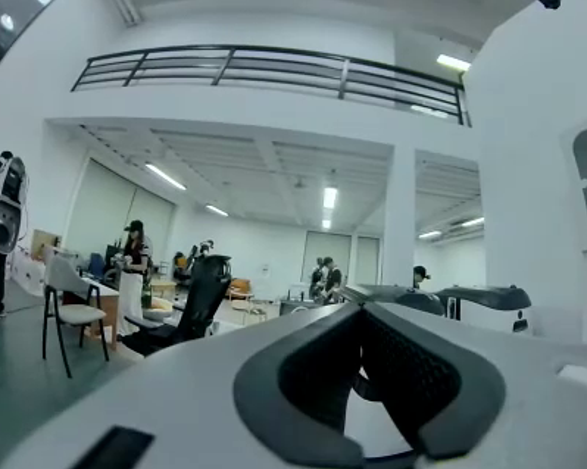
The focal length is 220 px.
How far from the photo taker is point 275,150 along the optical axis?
302.2cm

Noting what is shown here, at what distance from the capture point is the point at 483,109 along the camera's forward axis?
1573 mm

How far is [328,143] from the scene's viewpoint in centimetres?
217.7

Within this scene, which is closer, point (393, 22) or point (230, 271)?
point (230, 271)

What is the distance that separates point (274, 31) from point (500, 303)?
4.28 meters

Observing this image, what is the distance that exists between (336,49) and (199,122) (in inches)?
85.12

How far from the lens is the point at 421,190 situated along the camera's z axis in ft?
10.91

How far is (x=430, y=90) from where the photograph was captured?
213.9 centimetres

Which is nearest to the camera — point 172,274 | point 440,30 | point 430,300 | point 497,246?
point 430,300

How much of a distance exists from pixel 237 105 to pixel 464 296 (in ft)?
8.65

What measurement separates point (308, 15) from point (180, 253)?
24.085ft

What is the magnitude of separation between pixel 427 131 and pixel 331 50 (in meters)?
1.95

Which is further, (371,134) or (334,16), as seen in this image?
(334,16)

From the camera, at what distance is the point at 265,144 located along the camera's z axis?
2.74 m

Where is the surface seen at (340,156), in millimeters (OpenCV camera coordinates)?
(607, -1054, 2863)

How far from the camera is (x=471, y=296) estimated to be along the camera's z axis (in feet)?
3.67

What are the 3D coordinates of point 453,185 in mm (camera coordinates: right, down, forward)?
(2547, -721, 2910)

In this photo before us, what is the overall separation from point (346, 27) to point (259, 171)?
2847 millimetres

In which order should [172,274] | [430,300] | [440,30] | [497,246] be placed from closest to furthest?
[430,300], [497,246], [440,30], [172,274]

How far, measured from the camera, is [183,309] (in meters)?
2.04

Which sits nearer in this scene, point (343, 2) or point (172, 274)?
point (343, 2)

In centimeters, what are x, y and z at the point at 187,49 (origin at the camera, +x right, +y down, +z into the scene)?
(-173.4, -251.7, 260.0)

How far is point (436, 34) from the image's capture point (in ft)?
7.42
